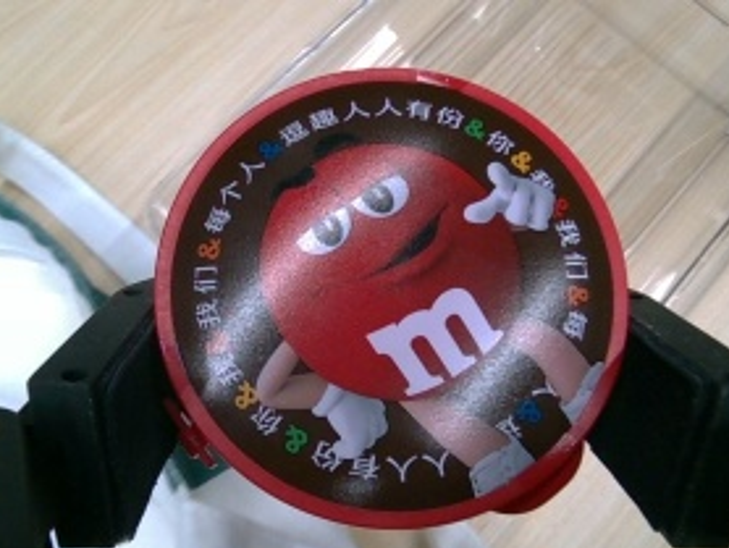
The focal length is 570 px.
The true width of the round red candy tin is 7 centimetres.
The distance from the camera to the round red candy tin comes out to 8 centimetres.
